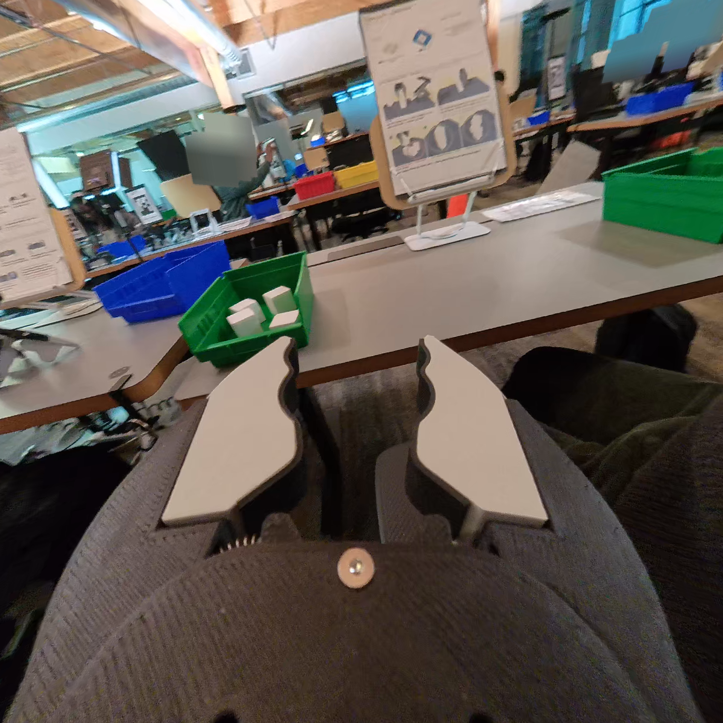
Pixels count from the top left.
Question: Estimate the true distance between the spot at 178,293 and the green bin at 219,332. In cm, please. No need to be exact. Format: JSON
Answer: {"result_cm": 19}

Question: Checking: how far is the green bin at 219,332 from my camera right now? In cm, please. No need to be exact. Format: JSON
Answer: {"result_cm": 62}

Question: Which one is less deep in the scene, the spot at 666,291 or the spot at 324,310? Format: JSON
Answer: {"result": "spot at 666,291"}

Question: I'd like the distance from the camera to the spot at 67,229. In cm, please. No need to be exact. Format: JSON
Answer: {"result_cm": 87}

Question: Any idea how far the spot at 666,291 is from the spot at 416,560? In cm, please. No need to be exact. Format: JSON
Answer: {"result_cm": 63}

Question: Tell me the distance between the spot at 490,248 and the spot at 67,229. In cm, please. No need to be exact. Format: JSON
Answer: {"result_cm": 117}

